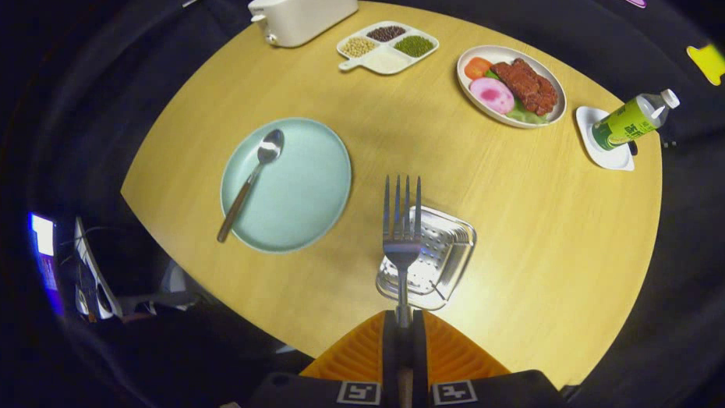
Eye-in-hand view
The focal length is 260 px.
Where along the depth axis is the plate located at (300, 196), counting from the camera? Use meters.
It's 0.356 meters away.
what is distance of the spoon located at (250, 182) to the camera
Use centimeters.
Somewhere near 36.2 centimeters.
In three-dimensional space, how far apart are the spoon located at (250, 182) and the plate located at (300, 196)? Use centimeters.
8.7 centimeters or so.
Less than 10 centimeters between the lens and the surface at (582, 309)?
No
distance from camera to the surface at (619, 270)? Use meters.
0.249 meters or so.
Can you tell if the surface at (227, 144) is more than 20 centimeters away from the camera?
Yes
